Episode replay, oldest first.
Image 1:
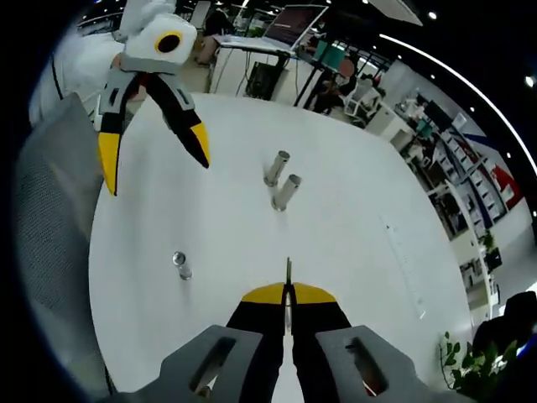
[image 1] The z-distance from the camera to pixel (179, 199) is 22.9 cm.
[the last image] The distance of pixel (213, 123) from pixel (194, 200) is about 21.1 cm.
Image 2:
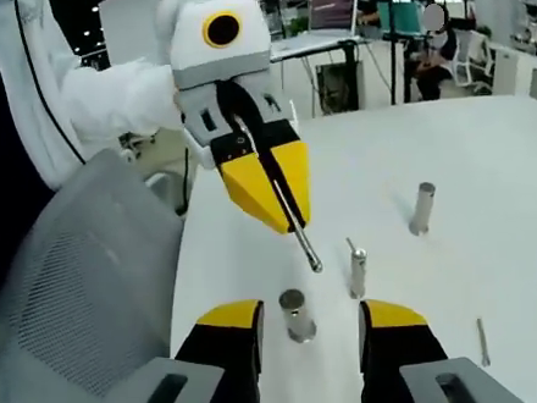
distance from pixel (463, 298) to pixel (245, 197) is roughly 23.4 cm
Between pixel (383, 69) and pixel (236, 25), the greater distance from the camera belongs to pixel (383, 69).
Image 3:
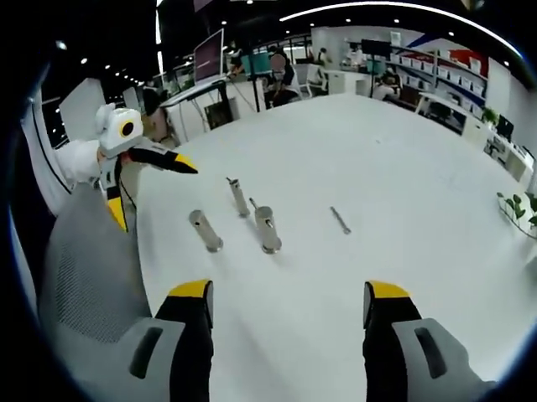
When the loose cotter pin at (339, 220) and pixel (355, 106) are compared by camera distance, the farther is pixel (355, 106).
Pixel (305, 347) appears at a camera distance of 13.3 cm.
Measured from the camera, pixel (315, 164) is 34.3 cm away.
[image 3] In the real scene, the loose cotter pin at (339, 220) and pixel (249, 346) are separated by 19.9 cm, point to point.
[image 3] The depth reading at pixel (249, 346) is 13.8 cm.
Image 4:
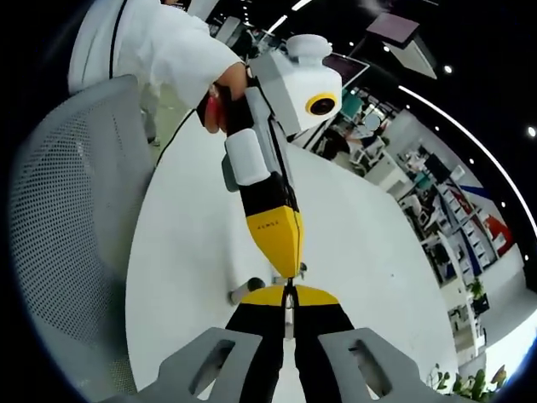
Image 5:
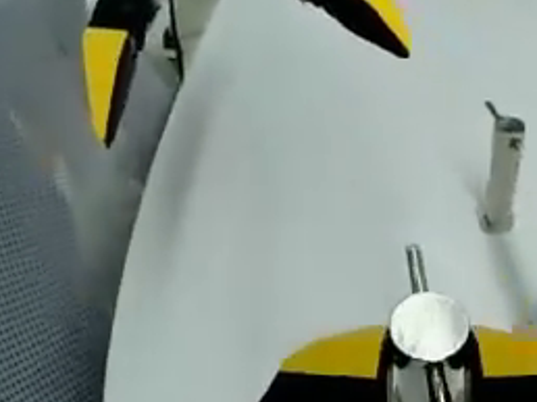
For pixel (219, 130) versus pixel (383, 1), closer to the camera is pixel (383, 1).
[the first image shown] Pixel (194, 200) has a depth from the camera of 23.8 cm.
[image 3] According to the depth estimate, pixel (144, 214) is 30.2 cm from the camera.
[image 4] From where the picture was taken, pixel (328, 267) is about 30.9 cm away.
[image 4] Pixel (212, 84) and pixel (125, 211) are 19.6 cm apart.
